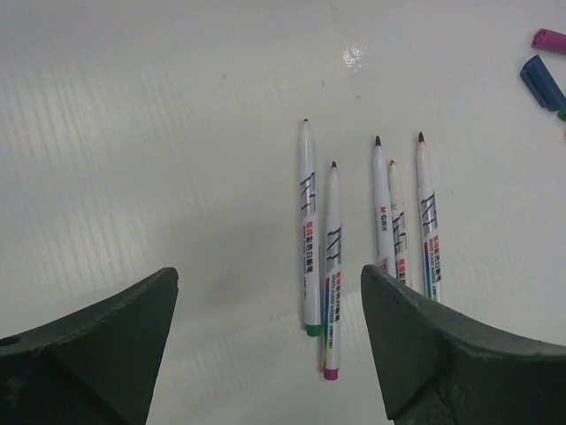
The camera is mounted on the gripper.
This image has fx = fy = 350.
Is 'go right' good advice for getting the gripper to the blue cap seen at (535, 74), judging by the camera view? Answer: yes
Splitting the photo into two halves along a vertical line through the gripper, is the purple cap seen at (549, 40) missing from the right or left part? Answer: left
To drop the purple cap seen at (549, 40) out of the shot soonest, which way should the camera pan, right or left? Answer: left
